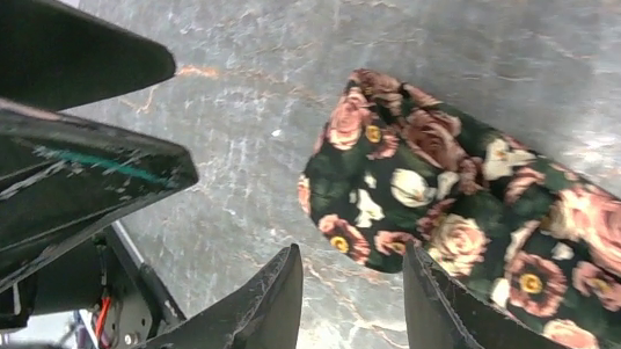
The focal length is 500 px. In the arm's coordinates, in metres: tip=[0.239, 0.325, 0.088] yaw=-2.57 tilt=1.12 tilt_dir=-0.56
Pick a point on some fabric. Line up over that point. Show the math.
Fabric: at (418, 176)
Where the gripper would land: (464, 251)
Error right in the image ≈ 0.001 m
Error up in the image ≈ 0.027 m
Image right, in the arm's axes = (cos(yaw), sin(yaw)) = (cos(-2.57), sin(-2.57)) = (-0.841, -0.541)
Image up, in the arm's axes = (-sin(yaw), cos(yaw)) = (0.541, -0.841)
Move = error right * image right + error up * image up = 0.001 * (-0.841, -0.541) + 0.027 * (0.541, -0.841) = (0.014, -0.023) m
New position = tip + move = (0.239, 0.325) + (0.014, -0.023) = (0.253, 0.302) m
Length of the move = sqrt(0.014^2 + (-0.023)^2) = 0.027 m
Already lined up (within 0.02 m)? 0.027 >= 0.02, so no
